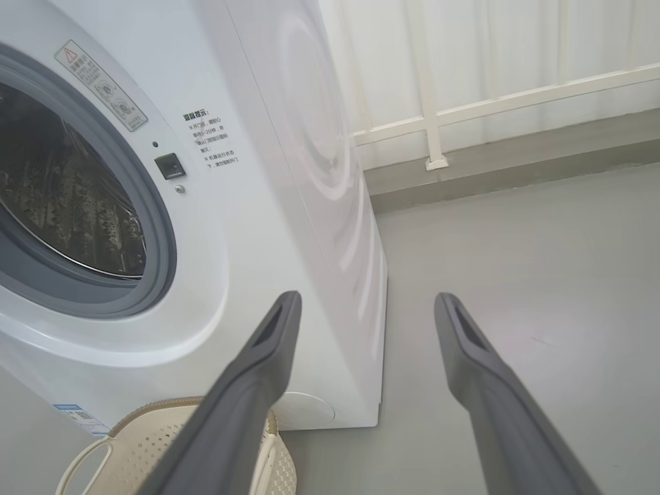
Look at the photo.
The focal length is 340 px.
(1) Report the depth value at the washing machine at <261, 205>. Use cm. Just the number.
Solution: 32.0
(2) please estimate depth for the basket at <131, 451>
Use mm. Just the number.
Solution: 525
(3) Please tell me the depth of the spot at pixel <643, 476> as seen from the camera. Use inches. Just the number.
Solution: 13.8
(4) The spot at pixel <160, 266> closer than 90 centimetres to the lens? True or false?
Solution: True
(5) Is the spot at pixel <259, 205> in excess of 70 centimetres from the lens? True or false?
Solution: False
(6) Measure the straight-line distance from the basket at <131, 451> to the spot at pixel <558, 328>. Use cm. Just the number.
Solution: 74.7
